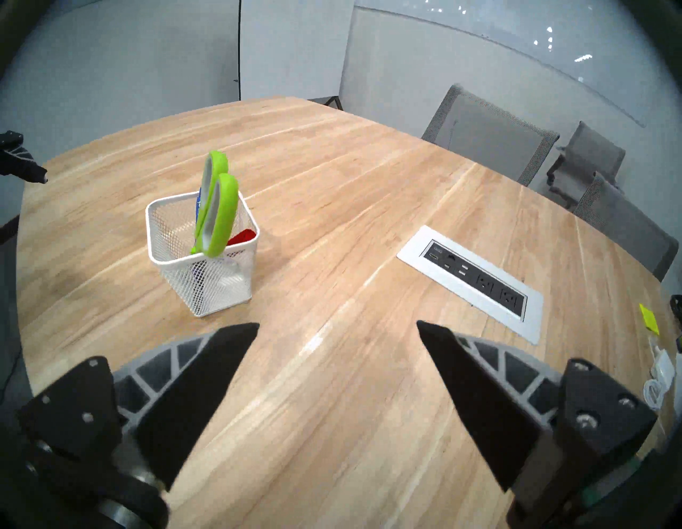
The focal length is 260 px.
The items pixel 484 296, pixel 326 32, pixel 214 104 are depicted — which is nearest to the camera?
pixel 484 296

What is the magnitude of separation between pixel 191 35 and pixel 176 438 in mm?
2305

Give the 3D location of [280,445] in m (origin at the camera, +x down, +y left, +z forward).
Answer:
(0.169, 0.051, 0.214)

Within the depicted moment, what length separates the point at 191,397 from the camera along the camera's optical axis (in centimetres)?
6.9

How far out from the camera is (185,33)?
1410mm

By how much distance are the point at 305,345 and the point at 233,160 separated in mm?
447

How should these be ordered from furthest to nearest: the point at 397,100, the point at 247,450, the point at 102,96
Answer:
the point at 397,100 → the point at 102,96 → the point at 247,450

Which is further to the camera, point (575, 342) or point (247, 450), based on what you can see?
point (575, 342)

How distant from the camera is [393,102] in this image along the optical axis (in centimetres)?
248.7

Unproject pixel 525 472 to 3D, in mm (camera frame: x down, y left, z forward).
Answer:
(52, -45, 48)

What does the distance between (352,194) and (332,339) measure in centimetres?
31.9

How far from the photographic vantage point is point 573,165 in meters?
1.667

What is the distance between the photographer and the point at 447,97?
953 millimetres

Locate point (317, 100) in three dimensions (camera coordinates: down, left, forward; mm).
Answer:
(-1689, 221, 2666)

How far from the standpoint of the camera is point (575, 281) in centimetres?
45.9

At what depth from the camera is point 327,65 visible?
7.563 ft

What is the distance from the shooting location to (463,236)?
0.488 meters

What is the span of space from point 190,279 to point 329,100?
9.814 ft

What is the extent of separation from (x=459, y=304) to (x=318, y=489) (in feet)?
0.953

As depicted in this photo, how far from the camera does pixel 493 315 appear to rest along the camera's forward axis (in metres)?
0.361

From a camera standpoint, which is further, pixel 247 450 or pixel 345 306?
pixel 345 306

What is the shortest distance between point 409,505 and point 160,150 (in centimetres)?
74.4

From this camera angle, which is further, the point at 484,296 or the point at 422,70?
the point at 422,70
